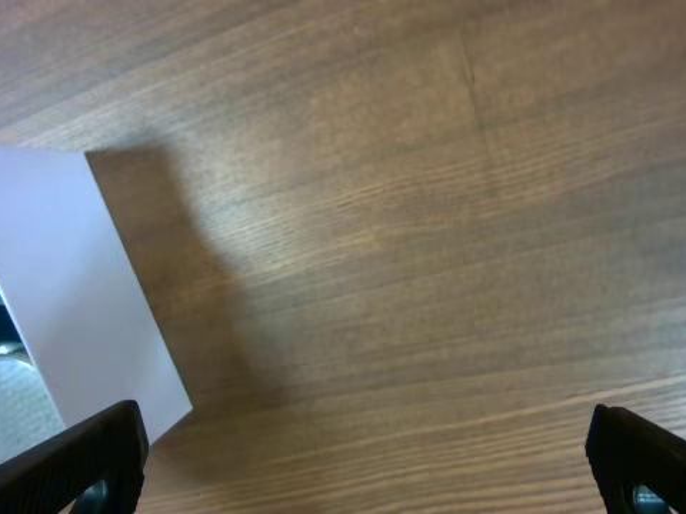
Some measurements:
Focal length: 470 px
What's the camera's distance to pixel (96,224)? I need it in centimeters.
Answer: Maybe 30.7 cm.
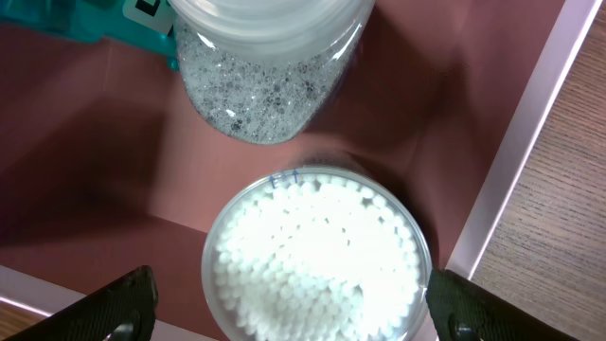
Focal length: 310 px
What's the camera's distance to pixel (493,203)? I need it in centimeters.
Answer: Maybe 9.0 cm.
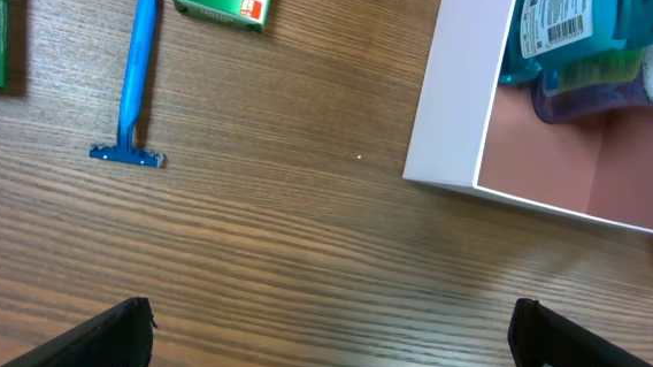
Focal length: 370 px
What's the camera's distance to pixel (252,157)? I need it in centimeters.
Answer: Maybe 26.8 cm.
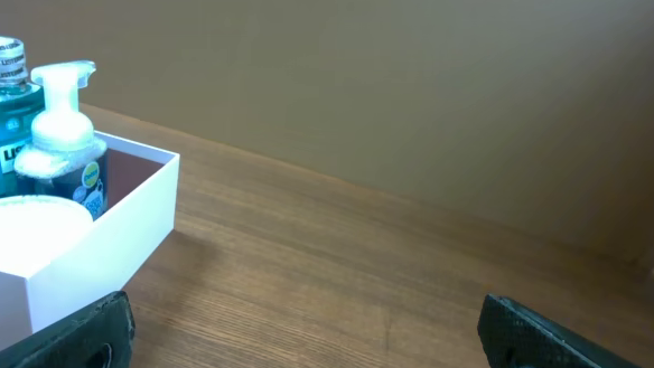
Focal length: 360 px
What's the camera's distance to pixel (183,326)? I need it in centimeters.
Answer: Maybe 29.8 cm.
